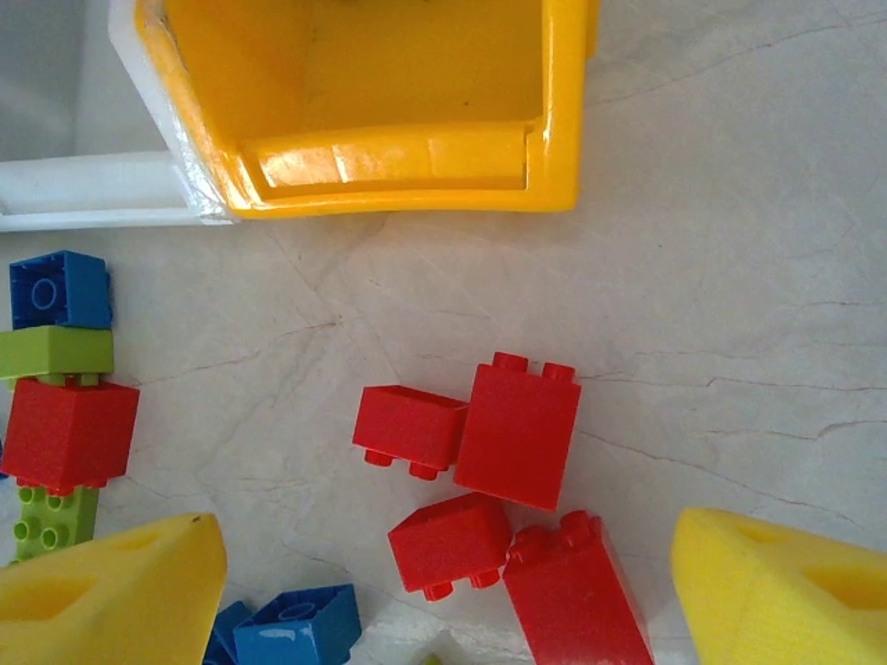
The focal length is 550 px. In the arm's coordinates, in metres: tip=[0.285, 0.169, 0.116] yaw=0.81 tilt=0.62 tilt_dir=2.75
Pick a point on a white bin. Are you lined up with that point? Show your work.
White bin: pixel (93, 169)
Where the gripper would land if lowered straight down: (504, 478)
Gap right in the image ≈ -0.145 m
Gap up in the image ≈ 0.108 m
Image right, in the arm's axes = (cos(yaw), sin(yaw)) = (cos(0.81), sin(0.81)) = (0.689, 0.724)
Image up, in the arm's axes = (-sin(yaw), cos(yaw)) = (-0.724, 0.689)
Move = gap right · image right + gap up · image up = -0.145 · (0.689, 0.724) + 0.108 · (-0.724, 0.689) = (-0.178, -0.031) m
Target = tip + move = (0.285, 0.169) + (-0.178, -0.031) = (0.107, 0.138) m
Length of the move = √((-0.178)² + (-0.031)²) = 0.181 m
Lined up (within 0.02 m)? 0.181 ≥ 0.02, so no
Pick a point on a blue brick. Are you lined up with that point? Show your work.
Blue brick: pixel (63, 287)
Where the gripper would land if lowered straight down: (504, 478)
Gap right in the image ≈ -0.187 m
Gap up in the image ≈ 0.072 m
Image right, in the arm's axes = (cos(yaw), sin(yaw)) = (cos(0.81), sin(0.81)) = (0.689, 0.724)
Image up, in the arm's axes = (-sin(yaw), cos(yaw)) = (-0.724, 0.689)
Move = gap right · image right + gap up · image up = -0.187 · (0.689, 0.724) + 0.072 · (-0.724, 0.689) = (-0.181, -0.086) m
Target = tip + move = (0.285, 0.169) + (-0.181, -0.086) = (0.104, 0.083) m
Length of the move = √((-0.181)² + (-0.086)²) = 0.200 m
Lined up (within 0.02 m)? 0.200 ≥ 0.02, so no
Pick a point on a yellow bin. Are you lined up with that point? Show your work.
Yellow bin: pixel (322, 107)
Where the gripper would land if lowered straight down: (504, 478)
Gap right in the image ≈ -0.072 m
Gap up in the image ≈ 0.140 m
Image right, in the arm's axes = (cos(yaw), sin(yaw)) = (cos(0.81), sin(0.81)) = (0.689, 0.724)
Image up, in the arm's axes = (-sin(yaw), cos(yaw)) = (-0.724, 0.689)
Move = gap right · image right + gap up · image up = -0.072 · (0.689, 0.724) + 0.140 · (-0.724, 0.689) = (-0.151, 0.044) m
Target = tip + move = (0.285, 0.169) + (-0.151, 0.044) = (0.134, 0.213) m
Length of the move = √((-0.151)² + 0.044²) = 0.157 m
Lined up (within 0.02 m)? 0.157 ≥ 0.02, so no
